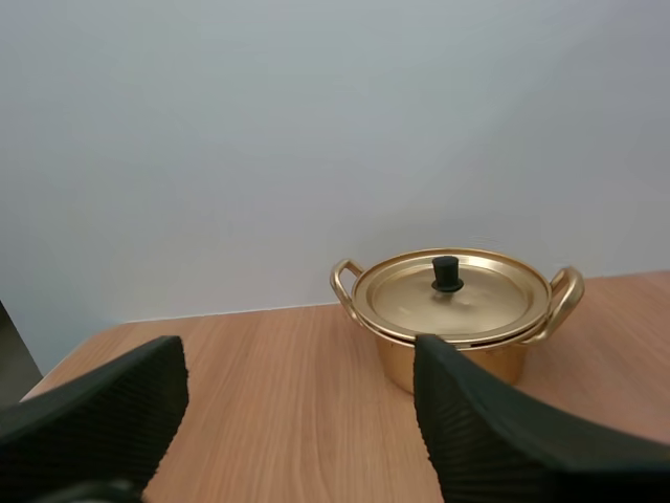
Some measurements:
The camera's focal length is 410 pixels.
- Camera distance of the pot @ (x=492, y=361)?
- 302 mm
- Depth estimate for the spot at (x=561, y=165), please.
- 441 mm
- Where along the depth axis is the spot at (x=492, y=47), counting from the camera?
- 400 mm
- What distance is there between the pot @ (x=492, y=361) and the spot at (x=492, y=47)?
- 302 mm
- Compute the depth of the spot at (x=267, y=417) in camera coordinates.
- 341 mm
